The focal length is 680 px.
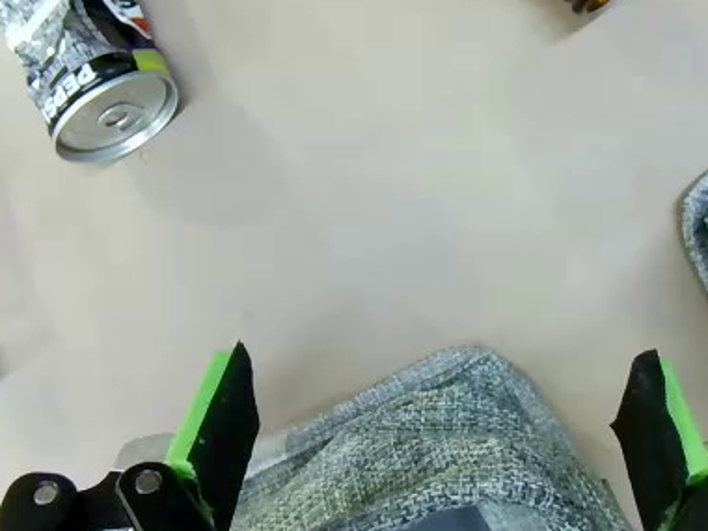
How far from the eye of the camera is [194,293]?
0.846ft

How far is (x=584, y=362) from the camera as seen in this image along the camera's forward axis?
0.228 meters

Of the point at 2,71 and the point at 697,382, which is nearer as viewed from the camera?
the point at 697,382

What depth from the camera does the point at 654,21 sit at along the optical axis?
0.220 metres

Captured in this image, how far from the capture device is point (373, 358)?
9.58 inches

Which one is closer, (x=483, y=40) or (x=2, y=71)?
(x=483, y=40)

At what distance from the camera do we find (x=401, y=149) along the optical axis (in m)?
0.241

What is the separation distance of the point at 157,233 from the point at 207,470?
0.161 m

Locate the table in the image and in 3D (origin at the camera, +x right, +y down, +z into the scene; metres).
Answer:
(358, 122), at (0.001, -0.052, 0.244)

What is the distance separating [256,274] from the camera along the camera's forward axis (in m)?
0.252

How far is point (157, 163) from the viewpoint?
261mm

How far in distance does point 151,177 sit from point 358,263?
9.1cm

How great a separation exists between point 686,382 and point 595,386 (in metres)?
0.034

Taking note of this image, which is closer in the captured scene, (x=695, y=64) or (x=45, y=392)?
(x=695, y=64)

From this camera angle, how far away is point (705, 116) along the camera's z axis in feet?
0.713

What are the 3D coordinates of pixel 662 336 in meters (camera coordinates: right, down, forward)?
(0.108, 0.027, 0.222)

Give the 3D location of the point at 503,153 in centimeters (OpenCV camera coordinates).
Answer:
(5.3, -3.9, 23.3)

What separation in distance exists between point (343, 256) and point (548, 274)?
0.074m
